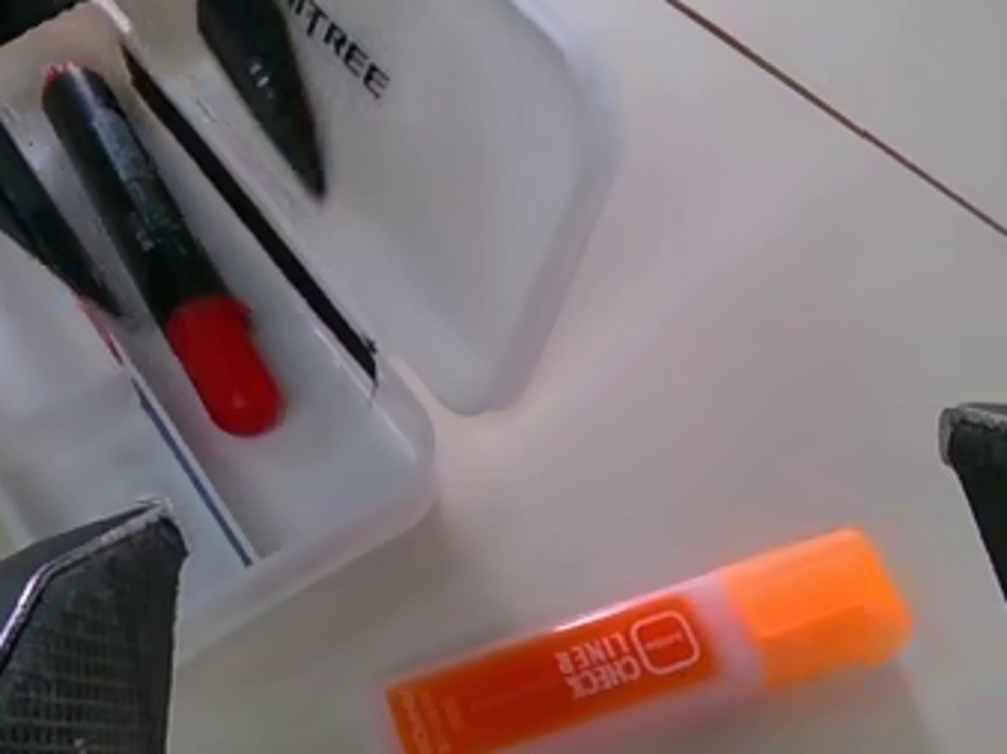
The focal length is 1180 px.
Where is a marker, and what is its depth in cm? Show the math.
Pixel: (153, 251)
Edges: (129, 271), (193, 234)
Size in the image = √((193 − 129)² + (271 − 234)²) = 74 px
Actual size ≈ 1.7 cm
Distance from the camera = focal length × actual size / size in the image = 1180 × 1.7 / 74 = 27.1 cm
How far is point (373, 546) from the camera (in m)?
0.254
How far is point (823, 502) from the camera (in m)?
0.274
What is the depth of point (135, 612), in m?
0.092
